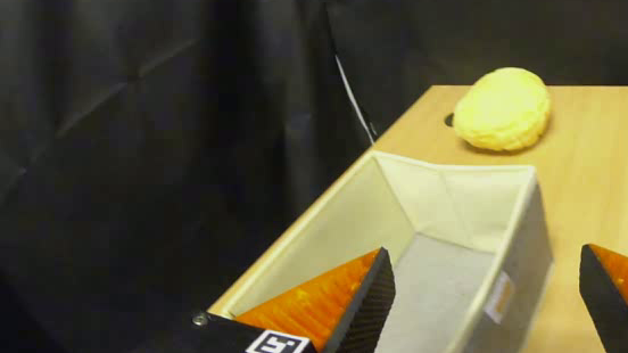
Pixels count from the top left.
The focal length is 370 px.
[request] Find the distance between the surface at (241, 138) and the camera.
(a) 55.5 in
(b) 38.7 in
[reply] b
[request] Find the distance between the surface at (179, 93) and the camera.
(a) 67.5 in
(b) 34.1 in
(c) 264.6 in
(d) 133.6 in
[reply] b
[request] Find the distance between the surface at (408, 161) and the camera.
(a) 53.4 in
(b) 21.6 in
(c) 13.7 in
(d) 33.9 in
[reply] c
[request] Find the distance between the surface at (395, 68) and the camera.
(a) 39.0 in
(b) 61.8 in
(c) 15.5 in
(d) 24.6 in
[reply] a
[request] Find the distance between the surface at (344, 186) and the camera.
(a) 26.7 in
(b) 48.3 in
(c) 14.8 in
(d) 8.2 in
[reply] c
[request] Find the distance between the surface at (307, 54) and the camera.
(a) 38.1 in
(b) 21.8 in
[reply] a
